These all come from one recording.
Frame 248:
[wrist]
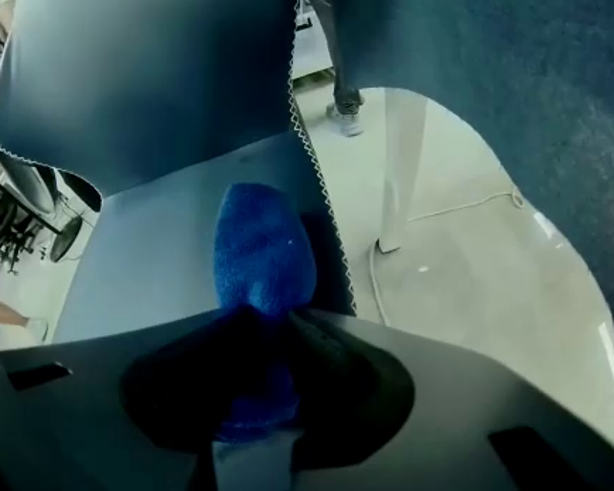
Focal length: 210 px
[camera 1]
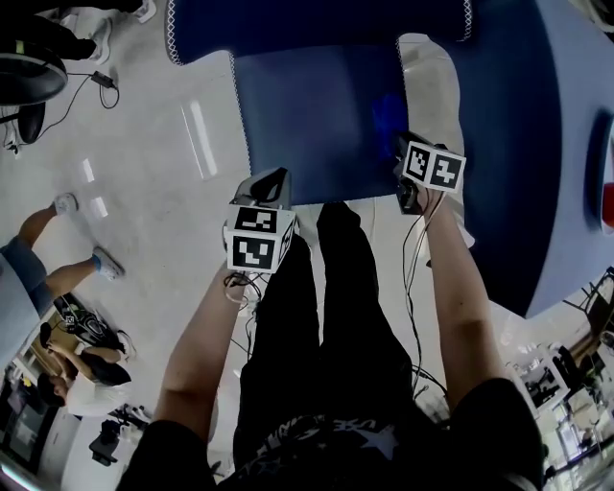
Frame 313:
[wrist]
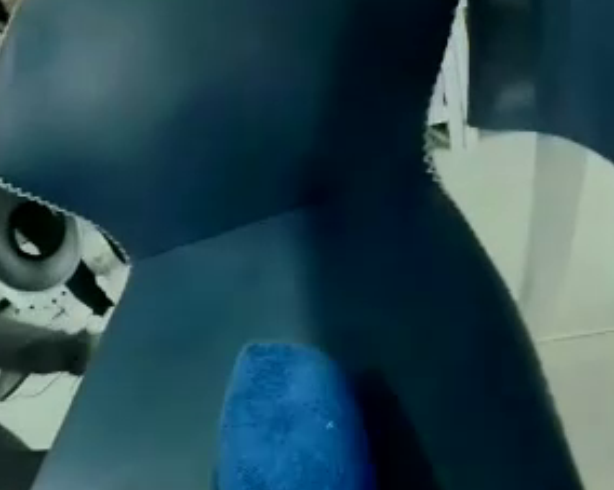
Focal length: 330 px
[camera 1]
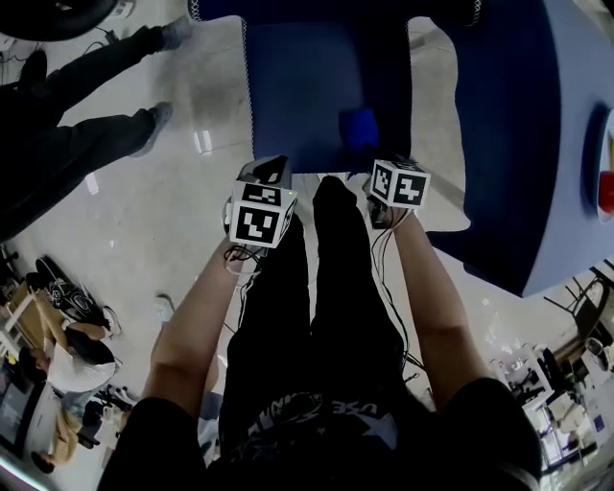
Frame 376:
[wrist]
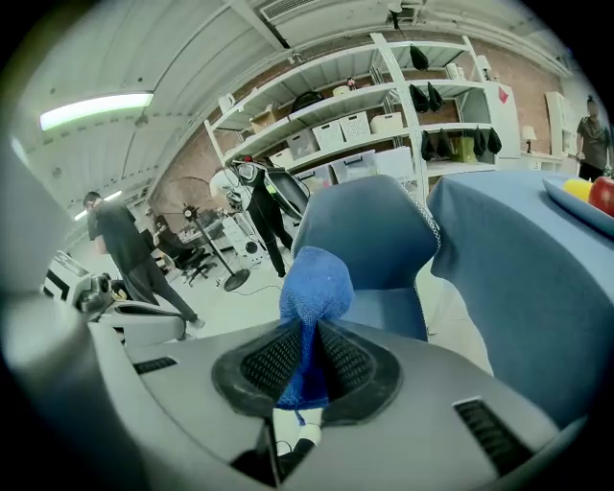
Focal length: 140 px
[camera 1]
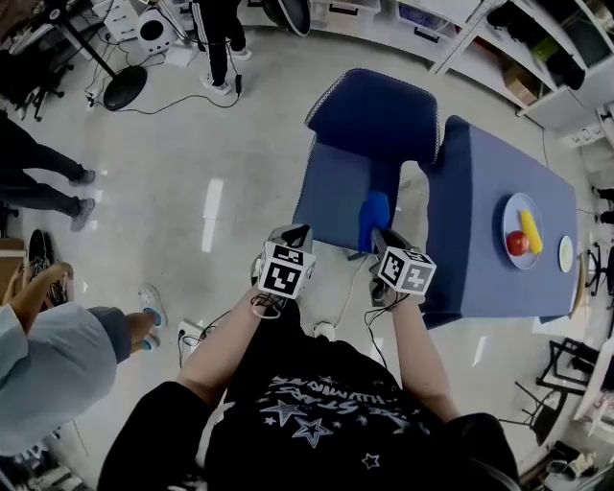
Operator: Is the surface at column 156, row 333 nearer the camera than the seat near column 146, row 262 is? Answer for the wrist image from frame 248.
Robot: Yes
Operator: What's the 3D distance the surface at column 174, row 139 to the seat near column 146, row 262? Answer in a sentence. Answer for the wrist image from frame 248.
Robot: The straight-line distance between the surface at column 174, row 139 and the seat near column 146, row 262 is 0.154 metres.
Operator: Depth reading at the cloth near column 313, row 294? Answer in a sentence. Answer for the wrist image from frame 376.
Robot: Measured from the camera, the cloth near column 313, row 294 is 0.114 metres away.
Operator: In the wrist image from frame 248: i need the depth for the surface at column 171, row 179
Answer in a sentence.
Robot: The picture puts the surface at column 171, row 179 at a depth of 0.245 metres.
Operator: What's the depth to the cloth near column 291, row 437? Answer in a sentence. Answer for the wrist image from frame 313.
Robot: The distance between the camera and the cloth near column 291, row 437 comes out to 0.103 metres.
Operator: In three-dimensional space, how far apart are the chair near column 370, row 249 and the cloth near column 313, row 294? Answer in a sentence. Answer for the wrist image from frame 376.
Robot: The chair near column 370, row 249 and the cloth near column 313, row 294 are 0.370 metres apart.
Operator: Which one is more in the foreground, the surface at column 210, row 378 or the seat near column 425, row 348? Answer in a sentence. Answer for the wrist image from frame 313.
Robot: Comparing the surface at column 210, row 378 with the seat near column 425, row 348, the nearer to the camera is the seat near column 425, row 348.
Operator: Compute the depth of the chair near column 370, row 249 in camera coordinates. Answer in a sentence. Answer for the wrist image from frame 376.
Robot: The chair near column 370, row 249 sits 0.432 metres from the camera.
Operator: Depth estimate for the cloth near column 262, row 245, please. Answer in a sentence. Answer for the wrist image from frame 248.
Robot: From the lens, the cloth near column 262, row 245 is about 0.117 metres away.
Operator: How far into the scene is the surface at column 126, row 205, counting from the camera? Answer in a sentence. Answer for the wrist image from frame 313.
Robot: The picture puts the surface at column 126, row 205 at a depth of 0.349 metres.
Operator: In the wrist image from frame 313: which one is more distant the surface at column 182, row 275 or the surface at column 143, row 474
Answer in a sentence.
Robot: Of the pair the surface at column 182, row 275 and the surface at column 143, row 474, the one farther out is the surface at column 182, row 275.
